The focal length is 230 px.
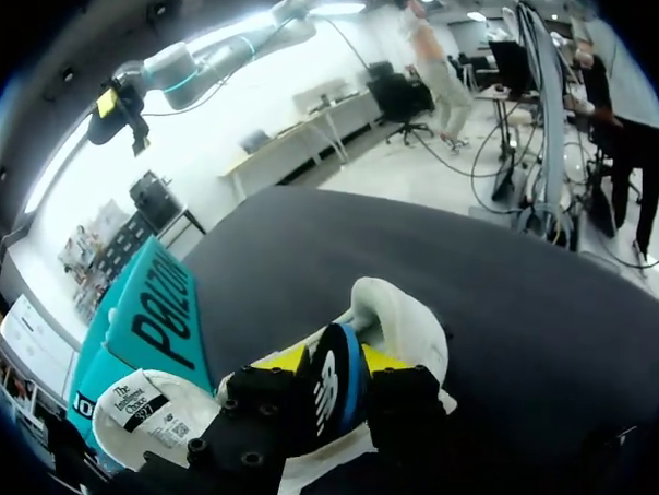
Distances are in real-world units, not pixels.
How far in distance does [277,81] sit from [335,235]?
3270 millimetres

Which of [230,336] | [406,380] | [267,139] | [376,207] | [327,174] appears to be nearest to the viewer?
[406,380]

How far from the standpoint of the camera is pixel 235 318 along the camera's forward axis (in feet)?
1.059

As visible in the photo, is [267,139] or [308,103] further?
[308,103]

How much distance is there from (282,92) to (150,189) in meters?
2.121

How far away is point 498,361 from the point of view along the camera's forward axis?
13.2 cm

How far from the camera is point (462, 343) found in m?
0.161

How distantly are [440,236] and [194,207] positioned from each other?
2886 millimetres

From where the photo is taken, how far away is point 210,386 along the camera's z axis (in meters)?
0.237

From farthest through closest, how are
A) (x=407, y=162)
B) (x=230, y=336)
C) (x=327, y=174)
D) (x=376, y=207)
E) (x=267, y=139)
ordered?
(x=327, y=174) → (x=267, y=139) → (x=407, y=162) → (x=376, y=207) → (x=230, y=336)

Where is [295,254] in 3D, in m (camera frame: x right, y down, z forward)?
(-0.056, 0.011, 0.376)

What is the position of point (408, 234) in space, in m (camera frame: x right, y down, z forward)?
(0.104, -0.018, 0.291)

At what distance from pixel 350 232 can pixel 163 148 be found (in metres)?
2.893

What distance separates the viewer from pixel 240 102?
2.401 meters

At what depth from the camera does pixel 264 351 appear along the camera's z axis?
0.251 m

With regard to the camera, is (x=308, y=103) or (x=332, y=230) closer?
(x=332, y=230)

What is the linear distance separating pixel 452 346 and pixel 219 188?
2.962 m

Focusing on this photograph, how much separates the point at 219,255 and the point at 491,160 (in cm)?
223.1

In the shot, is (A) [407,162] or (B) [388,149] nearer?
(A) [407,162]

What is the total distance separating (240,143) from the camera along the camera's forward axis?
2507 mm

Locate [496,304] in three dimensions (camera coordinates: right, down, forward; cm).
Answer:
(15.5, 5.1, 16.7)

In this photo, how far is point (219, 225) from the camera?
722 millimetres

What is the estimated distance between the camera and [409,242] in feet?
0.918
